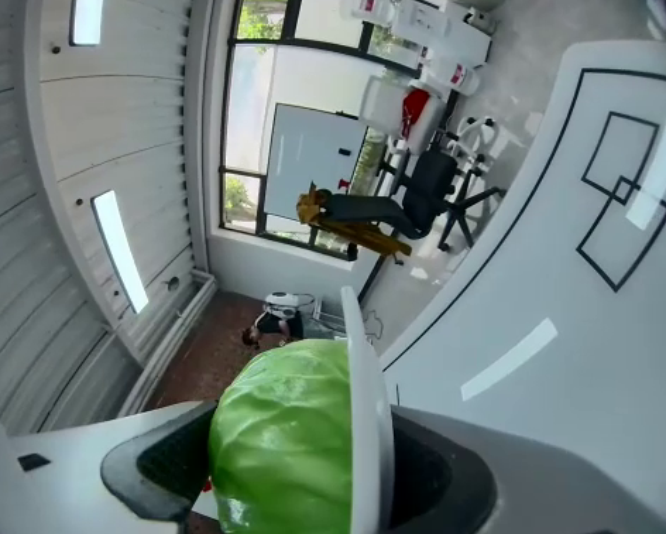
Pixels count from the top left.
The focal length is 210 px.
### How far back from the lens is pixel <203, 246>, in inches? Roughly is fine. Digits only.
108

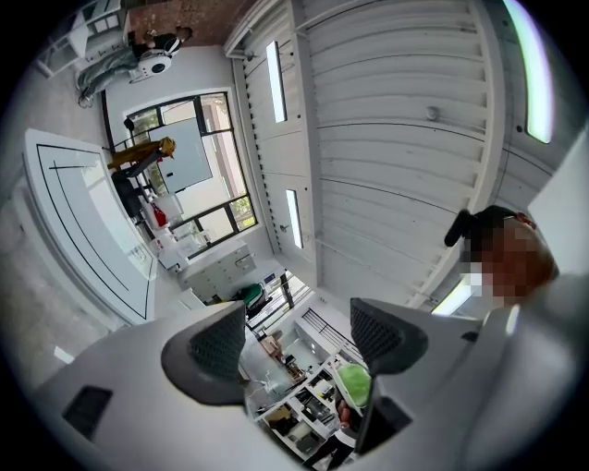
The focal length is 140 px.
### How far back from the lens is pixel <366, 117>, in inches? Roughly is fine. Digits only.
40

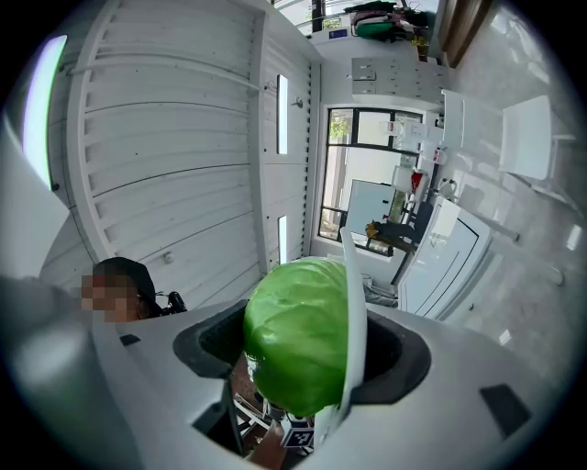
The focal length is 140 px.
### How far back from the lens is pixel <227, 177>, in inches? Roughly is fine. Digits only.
59

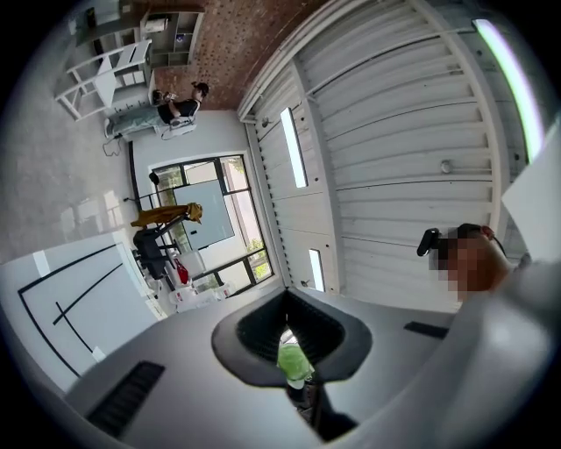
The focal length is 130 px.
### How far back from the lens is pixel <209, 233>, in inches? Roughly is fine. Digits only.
86

